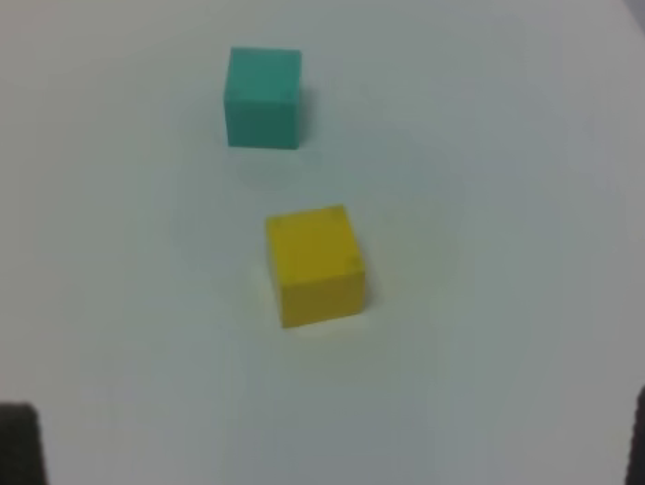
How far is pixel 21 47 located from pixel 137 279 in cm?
20.9

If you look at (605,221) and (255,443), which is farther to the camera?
(605,221)

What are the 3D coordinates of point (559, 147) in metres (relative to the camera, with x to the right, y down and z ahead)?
(0.141, -0.057, 0.505)

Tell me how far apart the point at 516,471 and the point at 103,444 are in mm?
185

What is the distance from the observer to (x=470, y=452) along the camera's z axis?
381mm

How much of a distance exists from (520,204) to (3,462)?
406 millimetres

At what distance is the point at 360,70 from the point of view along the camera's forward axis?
0.54 meters

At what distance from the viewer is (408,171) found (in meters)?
0.49

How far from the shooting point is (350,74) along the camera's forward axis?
21.31 inches

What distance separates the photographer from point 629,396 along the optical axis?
1.314 feet

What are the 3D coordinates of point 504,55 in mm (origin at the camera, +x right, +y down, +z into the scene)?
(120, -124, 558)

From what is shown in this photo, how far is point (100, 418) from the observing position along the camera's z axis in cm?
38.6

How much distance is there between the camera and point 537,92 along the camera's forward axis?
536 millimetres

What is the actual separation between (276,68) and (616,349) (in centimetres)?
24.0

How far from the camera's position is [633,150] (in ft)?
1.66

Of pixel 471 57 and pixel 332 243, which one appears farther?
pixel 471 57

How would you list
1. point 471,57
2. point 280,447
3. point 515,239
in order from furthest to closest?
point 471,57 > point 515,239 > point 280,447

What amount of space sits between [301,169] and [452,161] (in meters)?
0.09

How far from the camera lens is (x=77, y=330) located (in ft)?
1.36

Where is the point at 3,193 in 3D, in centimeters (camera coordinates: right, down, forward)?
(-17.9, -2.8, 46.7)

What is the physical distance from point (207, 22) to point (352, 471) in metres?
0.33

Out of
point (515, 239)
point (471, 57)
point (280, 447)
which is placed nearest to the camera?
point (280, 447)

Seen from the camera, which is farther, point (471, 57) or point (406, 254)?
point (471, 57)
